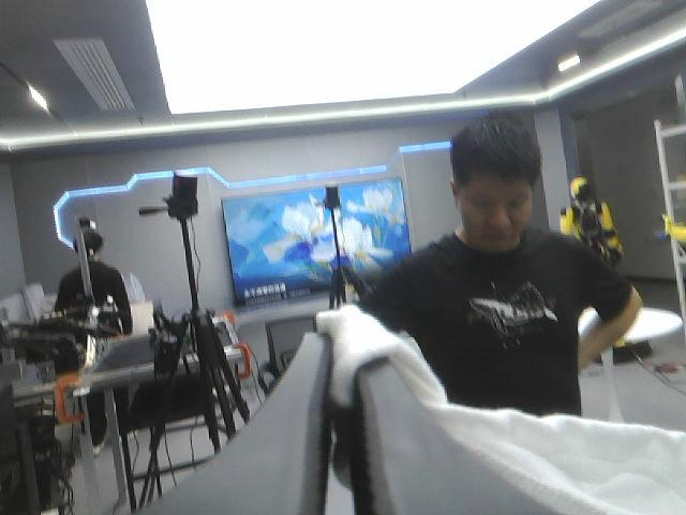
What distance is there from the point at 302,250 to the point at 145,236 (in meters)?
1.22

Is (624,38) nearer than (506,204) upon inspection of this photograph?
No

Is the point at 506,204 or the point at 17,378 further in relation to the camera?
the point at 17,378

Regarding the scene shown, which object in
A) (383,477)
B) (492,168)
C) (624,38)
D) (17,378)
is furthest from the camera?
(624,38)

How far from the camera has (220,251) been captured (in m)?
4.26

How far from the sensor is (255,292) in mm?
4217

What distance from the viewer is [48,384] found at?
2.40m

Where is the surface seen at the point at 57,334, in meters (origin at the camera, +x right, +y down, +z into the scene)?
(-1.398, 0.513, 2.659)

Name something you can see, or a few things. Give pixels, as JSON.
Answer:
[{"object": "T-shirt", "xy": [557, 456]}]

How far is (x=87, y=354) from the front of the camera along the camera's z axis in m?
2.71

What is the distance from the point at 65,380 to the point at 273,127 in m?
2.60

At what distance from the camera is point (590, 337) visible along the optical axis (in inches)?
41.34

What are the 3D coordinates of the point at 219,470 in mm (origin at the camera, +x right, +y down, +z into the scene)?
(-15, 30, 68)

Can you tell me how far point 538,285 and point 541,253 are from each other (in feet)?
0.21

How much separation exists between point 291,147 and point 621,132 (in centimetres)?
263.7

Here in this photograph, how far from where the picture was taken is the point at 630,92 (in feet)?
13.64

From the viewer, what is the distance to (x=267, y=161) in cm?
441.6

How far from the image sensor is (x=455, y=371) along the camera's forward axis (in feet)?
3.24
